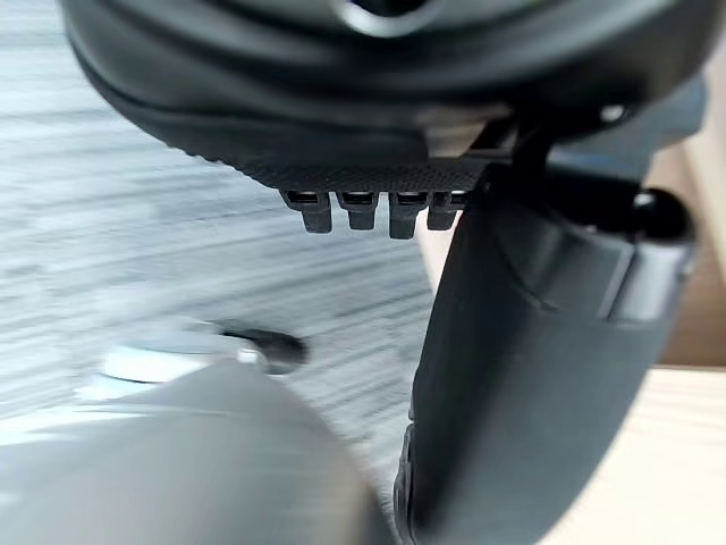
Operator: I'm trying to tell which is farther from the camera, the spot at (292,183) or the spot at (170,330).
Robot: spot at (170,330)
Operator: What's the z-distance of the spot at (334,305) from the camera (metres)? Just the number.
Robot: 0.602
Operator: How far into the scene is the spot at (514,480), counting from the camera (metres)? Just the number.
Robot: 0.060
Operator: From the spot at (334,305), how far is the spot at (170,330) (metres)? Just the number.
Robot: 0.253
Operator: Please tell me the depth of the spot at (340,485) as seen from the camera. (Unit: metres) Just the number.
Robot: 0.108
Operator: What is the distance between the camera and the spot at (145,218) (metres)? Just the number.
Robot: 0.514
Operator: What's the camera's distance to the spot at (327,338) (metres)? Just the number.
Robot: 0.591
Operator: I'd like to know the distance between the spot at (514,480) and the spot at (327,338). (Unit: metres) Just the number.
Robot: 0.546
